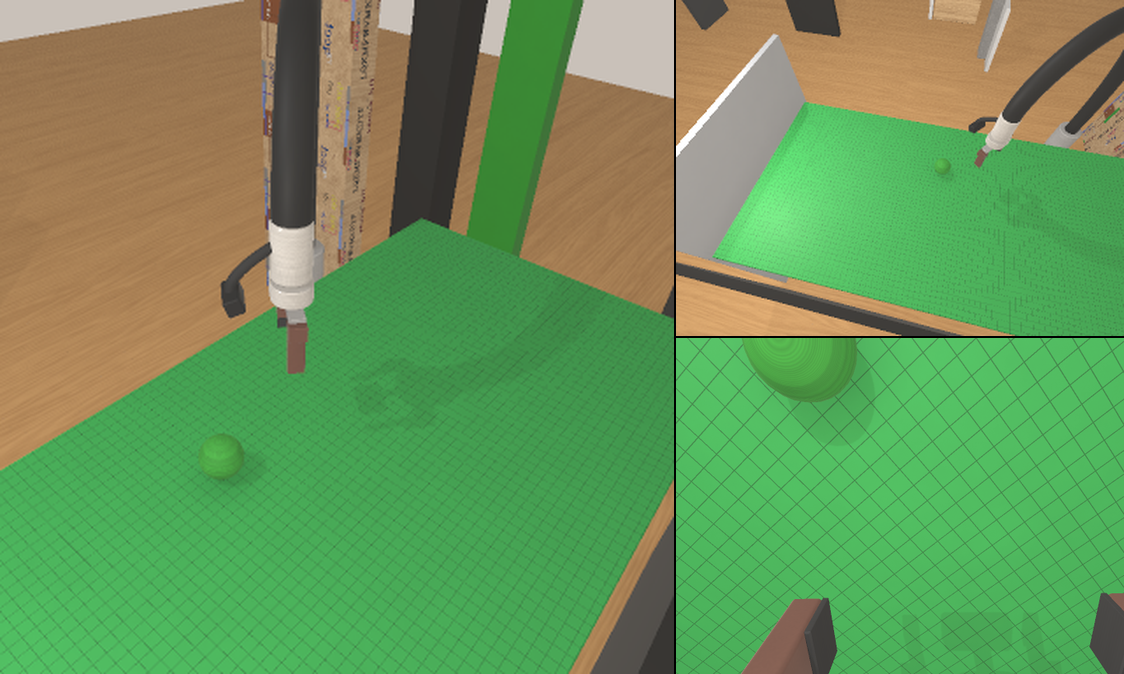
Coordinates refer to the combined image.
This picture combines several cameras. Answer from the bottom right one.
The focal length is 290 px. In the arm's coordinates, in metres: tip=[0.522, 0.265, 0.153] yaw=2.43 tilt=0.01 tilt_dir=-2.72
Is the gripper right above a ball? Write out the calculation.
Ball: pixel (801, 354)
Spot straight below the gripper: (943, 500)
Error right in the picture ≈ -0.072 m
Error up in the picture ≈ 0.095 m
Picture right, in the arm's axes = (cos(yaw), sin(yaw)) = (cos(2.43), sin(2.43)) = (-0.757, 0.653)
Picture up, in the arm's axes = (-sin(yaw), cos(yaw)) = (-0.653, -0.757)
Move = error right * picture right + error up * picture up = -0.072 * (-0.757, 0.653) + 0.095 * (-0.653, -0.757) = (-0.008, -0.119) m
Target = tip + move = (0.522, 0.265) + (-0.008, -0.119) = (0.514, 0.146) m
Length of the move = sqrt((-0.008)^2 + (-0.119)^2) = 0.119 m
Lined up (within 0.02 m)? 0.119 >= 0.02, so no
